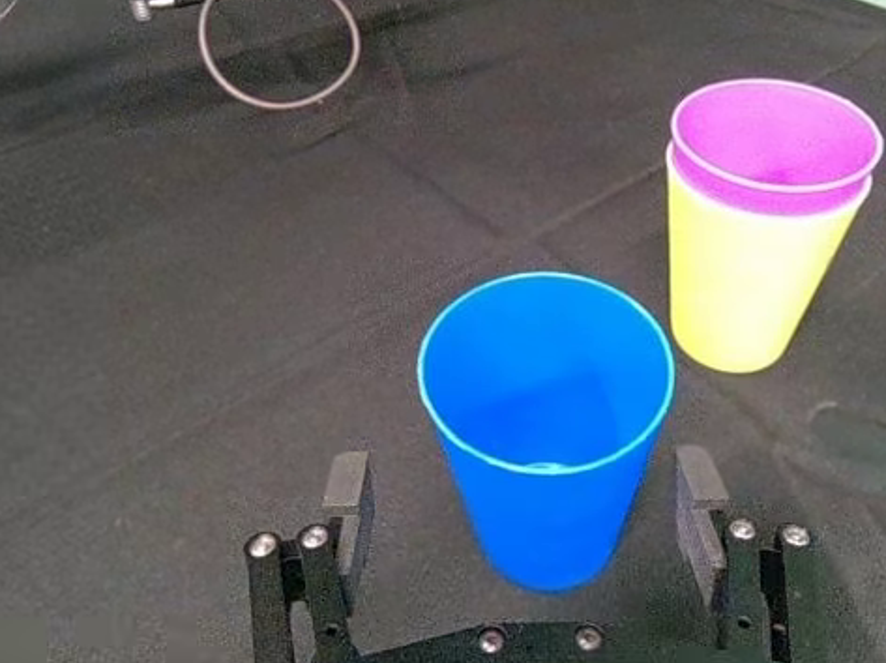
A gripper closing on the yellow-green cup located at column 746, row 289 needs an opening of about fifty-six millimetres.
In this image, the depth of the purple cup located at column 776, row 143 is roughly two hundred sixty-five millimetres.
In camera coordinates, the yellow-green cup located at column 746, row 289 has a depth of two hundred forty-five millimetres.
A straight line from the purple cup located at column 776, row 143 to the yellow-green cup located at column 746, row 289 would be fifty-eight millimetres long.
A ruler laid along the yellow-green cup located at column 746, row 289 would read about one hundred four millimetres.
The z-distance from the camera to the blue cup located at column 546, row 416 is two hundred forty millimetres.
